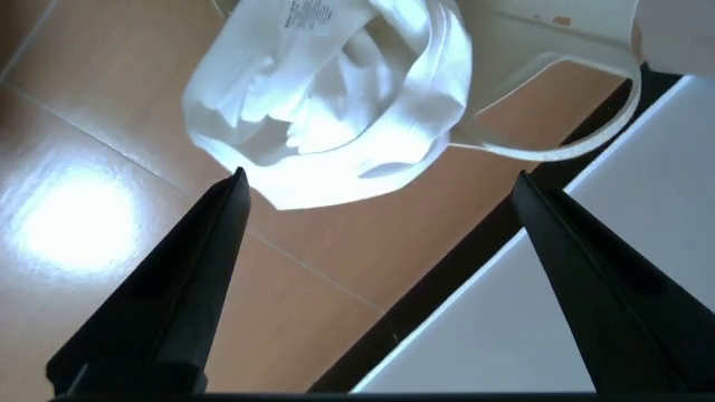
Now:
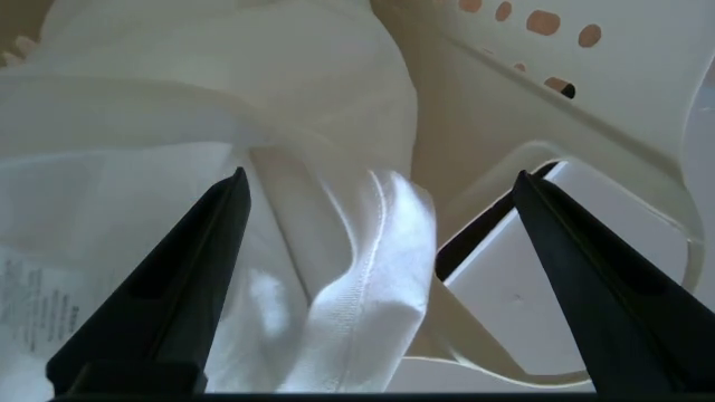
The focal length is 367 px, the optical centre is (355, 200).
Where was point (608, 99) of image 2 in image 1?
[591, 21]
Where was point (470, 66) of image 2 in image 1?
[505, 23]
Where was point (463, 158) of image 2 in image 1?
[497, 74]
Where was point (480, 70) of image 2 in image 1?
[511, 24]
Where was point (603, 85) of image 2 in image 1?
[588, 13]
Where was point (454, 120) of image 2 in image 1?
[492, 55]
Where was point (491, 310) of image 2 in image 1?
[532, 280]
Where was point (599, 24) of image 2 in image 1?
out of view
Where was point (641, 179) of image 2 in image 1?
[608, 56]
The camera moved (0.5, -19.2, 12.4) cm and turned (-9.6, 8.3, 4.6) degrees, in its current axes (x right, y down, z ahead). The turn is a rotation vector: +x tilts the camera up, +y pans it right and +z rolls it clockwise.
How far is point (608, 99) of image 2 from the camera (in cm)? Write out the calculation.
Match in image 1: (591, 21)
Lens distortion: small
Corrected for the turn = (591, 21) rotated by (9.6, -8.3, -4.6) degrees = (524, -62)
Disparity in y = -62 - 99 = -161 px
Pixels from centre = -62 - 200 = -262 px
Depth = (focal length * move down - pixels from centre * move ahead) / disparity = (367 * (-19.2) - (-262) * 12.4) / (-161) = (-7046.4 - (-3248.8)) / (-161) = -3797.6 / (-161) = 23.6 cm
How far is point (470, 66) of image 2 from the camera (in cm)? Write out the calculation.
Match in image 1: (505, 23)
Lens distortion: small
Corrected for the turn = (505, 23) rotated by (9.6, -8.3, -4.6) degrees = (440, -60)
Disparity in y = -60 - 66 = -126 px
Pixels from centre = -60 - 200 = -260 px
Depth = (focal length * move down - pixels from centre * move ahead) / disparity = (367 * (-19.2) - (-260) * 12.4) / (-126) = (-7046.4 - (-3224)) / (-126) = -3822.4 / (-126) = 30.3 cm
